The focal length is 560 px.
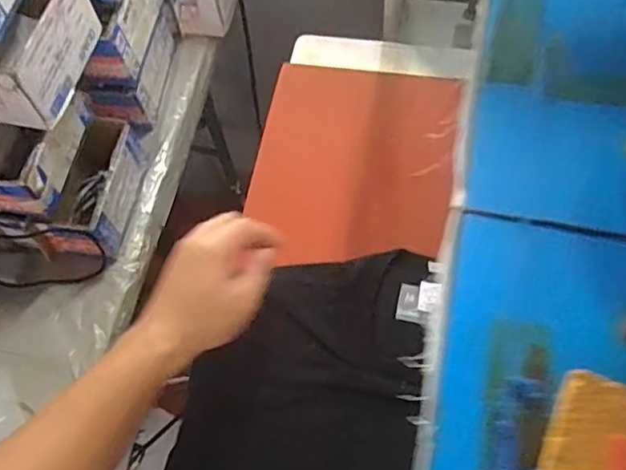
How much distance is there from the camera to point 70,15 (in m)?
0.624

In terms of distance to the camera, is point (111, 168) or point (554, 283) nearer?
point (554, 283)

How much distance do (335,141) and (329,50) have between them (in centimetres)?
13.3

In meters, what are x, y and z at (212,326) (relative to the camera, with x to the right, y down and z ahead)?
(-0.075, 0.069, 0.409)

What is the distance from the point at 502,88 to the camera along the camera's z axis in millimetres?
487

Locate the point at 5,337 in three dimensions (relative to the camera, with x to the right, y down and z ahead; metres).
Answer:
(-0.381, 0.128, 0.685)

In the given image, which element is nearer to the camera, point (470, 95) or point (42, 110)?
point (470, 95)

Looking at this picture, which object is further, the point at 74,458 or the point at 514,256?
the point at 514,256

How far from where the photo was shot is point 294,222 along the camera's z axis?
0.562 metres

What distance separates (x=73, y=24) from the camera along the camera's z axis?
62.9cm

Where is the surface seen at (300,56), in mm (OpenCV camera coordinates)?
(-14, -206, 698)

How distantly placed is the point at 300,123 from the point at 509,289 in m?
0.327

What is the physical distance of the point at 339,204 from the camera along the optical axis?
0.577m

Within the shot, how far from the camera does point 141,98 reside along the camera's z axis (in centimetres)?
78.0

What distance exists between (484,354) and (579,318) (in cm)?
7.0

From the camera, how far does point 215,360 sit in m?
0.490

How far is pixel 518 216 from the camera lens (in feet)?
1.383

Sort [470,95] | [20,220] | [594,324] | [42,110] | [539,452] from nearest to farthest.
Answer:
[539,452], [594,324], [470,95], [42,110], [20,220]

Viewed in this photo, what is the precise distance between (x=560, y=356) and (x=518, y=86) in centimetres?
23.8

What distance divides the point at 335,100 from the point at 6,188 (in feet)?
1.206

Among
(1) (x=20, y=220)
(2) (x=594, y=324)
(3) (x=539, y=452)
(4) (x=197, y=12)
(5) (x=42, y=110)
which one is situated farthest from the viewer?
(4) (x=197, y=12)

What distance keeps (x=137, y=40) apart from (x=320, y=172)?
0.327m

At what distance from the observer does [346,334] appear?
0.501 meters
